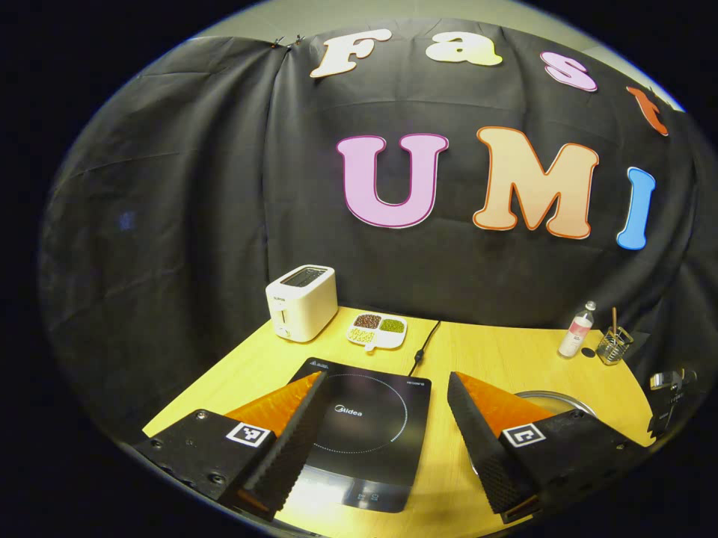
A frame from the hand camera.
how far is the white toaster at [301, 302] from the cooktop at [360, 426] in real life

33cm

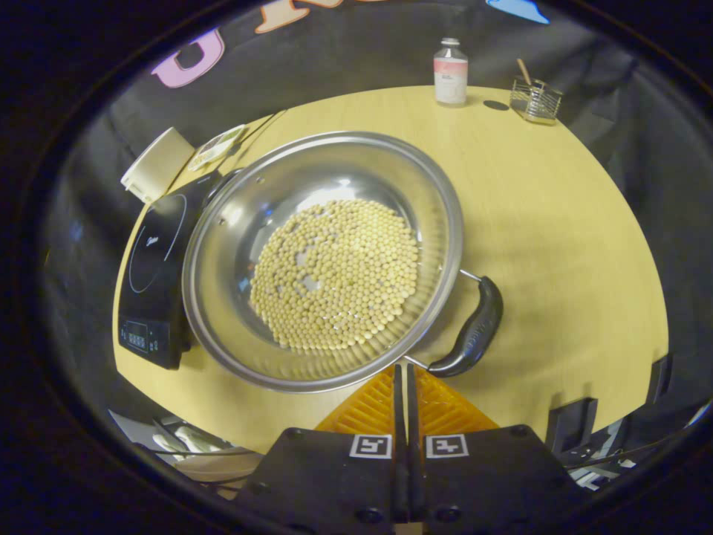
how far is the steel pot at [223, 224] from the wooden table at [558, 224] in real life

42cm

